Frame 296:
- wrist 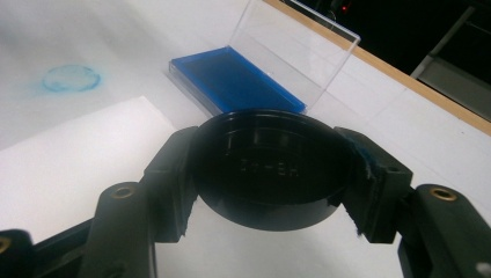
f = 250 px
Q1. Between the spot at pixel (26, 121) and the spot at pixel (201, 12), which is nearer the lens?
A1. I'd say the spot at pixel (26, 121).

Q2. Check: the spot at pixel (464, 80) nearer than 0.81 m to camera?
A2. No

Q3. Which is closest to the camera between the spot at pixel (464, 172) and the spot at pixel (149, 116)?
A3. the spot at pixel (149, 116)

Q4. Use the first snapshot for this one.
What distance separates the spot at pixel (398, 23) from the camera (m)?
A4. Depth: 1.450 m.

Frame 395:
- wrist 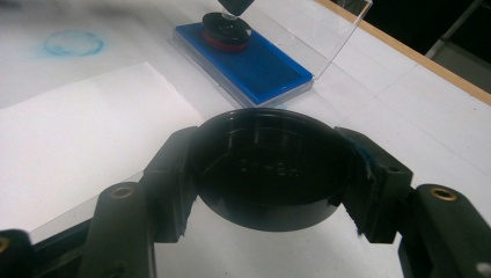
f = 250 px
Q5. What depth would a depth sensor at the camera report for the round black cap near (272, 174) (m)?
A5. Somewhere near 0.100 m.

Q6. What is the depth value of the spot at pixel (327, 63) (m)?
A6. Approximately 0.261 m.

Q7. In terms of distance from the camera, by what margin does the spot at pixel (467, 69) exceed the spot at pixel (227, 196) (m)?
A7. My estimate is 1.263 m.

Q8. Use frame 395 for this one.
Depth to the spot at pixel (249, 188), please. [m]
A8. The depth is 0.094 m.

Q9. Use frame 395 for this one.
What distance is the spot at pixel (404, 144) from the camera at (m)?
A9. 0.248 m.

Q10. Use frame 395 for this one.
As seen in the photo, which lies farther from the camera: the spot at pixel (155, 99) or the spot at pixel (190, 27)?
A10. Probably the spot at pixel (190, 27).

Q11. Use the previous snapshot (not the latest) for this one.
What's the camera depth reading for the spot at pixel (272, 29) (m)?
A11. Estimated at 0.288 m.

